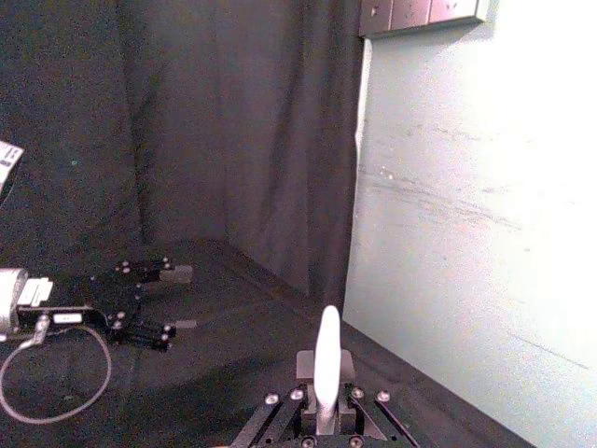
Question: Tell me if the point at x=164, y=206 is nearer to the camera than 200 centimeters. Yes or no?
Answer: yes

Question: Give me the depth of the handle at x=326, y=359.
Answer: roughly 13.6 centimeters

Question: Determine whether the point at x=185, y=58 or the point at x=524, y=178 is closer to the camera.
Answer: the point at x=524, y=178

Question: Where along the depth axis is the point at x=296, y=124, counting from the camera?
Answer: roughly 85.6 centimeters

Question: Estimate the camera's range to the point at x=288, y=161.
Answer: roughly 88.3 centimeters

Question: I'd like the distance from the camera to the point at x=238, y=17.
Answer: roughly 75.0 centimeters

